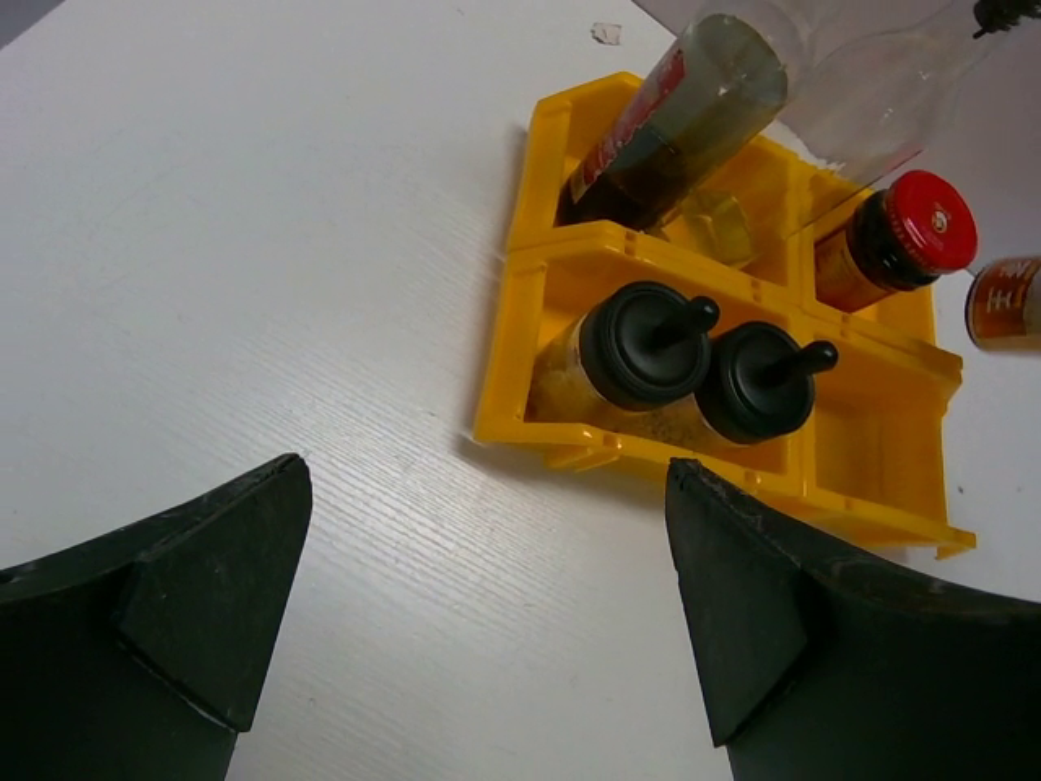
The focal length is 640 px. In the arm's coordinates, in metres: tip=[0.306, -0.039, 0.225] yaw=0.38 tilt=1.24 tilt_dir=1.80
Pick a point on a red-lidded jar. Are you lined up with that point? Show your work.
Red-lidded jar: pixel (913, 235)
Where the gripper would land if it went straight down: (341, 548)
Error right in the picture ≈ 0.281 m
Error up in the picture ≈ 0.170 m
Picture right, in the arm's axes = (cos(yaw), sin(yaw)) = (cos(0.38), sin(0.38)) = (0.929, 0.371)
Picture up, in the arm's axes = (-sin(yaw), cos(yaw)) = (-0.371, 0.929)
Move = error right · picture right + error up · picture up = 0.281 · (0.929, 0.371) + 0.170 · (-0.371, 0.929) = (0.198, 0.262) m
Goal = tip + move = (0.306, -0.039) + (0.198, 0.262) = (0.504, 0.223) m
Distance to move = √(0.198² + 0.262²) = 0.328 m
Lined up (within 0.02 m)? 0.328 ≥ 0.02, so no
